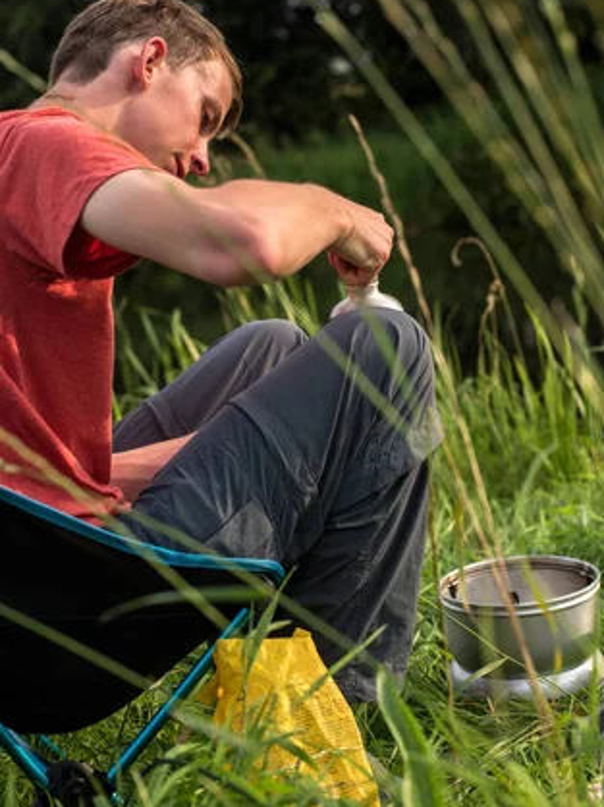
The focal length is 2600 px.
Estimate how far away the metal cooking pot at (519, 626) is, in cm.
348.2
